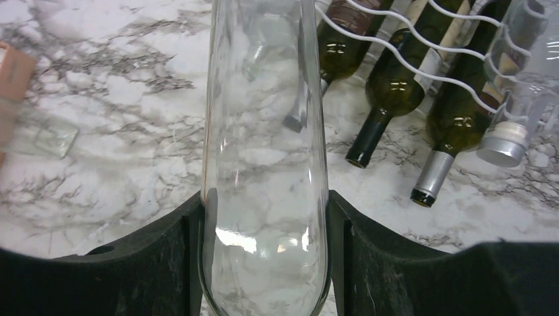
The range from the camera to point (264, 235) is 0.122m.
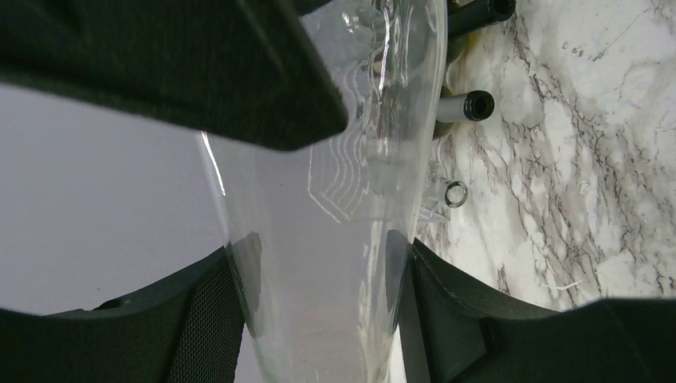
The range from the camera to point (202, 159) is 0.635m.
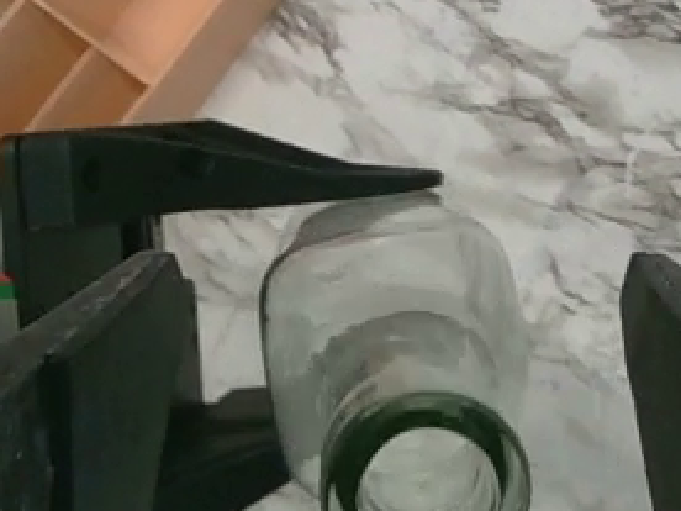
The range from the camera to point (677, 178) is 0.488m.
